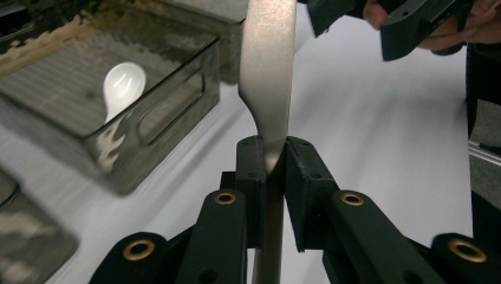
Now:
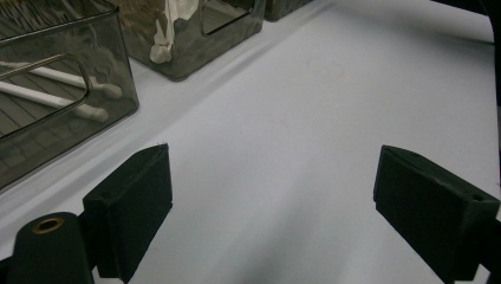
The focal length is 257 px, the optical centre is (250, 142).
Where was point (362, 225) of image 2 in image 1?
out of view
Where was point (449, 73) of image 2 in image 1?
[421, 131]
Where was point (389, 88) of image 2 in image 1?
[358, 164]
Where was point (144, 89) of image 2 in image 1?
[87, 213]
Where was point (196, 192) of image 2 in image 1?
out of view
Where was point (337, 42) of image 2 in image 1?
[302, 104]
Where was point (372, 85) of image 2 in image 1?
[340, 164]
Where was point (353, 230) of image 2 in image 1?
out of view
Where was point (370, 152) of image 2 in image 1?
hidden
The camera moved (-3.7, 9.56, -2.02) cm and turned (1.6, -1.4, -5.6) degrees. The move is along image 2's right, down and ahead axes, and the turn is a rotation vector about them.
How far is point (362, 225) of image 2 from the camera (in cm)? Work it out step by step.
In image 1: out of view, so can't triangulate
Depth by eye ≈ 16.3 cm
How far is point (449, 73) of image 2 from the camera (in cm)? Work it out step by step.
In image 1: (421, 131)
Lens distortion: small
Without the rotation = (421, 131) rotated by (-1.6, 1.4, 5.6) degrees = (430, 155)
Parallax in y = 155 − 73 = 82 px
Pixels from centre = 155 − 142 = 13 px
Depth = (focal length × move down − pixels from centre × move ahead) ÷ parallax = (257 × 9.56 − 13 × (-2.02)) ÷ 82 = (2456.92 − (-26.26)) ÷ 82 = 2483.18 ÷ 82 = 30.3 cm
